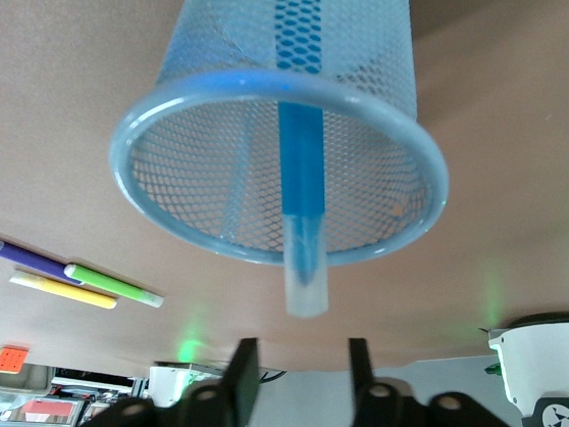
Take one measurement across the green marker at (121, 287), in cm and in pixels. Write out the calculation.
Physical size ≈ 13.3 cm
Opposite edges: (66, 268), (163, 303)
Size in pixels = √((163 − 66)² + (303 − 268)²) = 103 px
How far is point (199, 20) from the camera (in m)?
0.099
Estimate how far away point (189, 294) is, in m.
0.529
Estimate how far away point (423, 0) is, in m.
0.154
